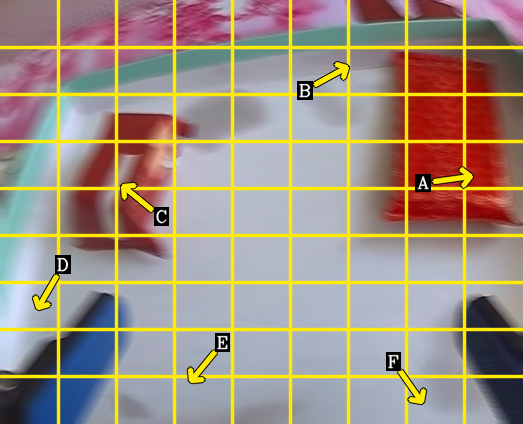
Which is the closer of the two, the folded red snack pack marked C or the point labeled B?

The folded red snack pack marked C is closest.

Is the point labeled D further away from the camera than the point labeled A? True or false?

true

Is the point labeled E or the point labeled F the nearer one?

It looks like the point labeled F is nearer.

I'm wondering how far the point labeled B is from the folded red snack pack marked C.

It's about 5.8 in.

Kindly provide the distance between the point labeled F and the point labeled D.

My estimate is 7.5 in.

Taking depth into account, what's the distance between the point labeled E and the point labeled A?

Looks like 5.9 in.

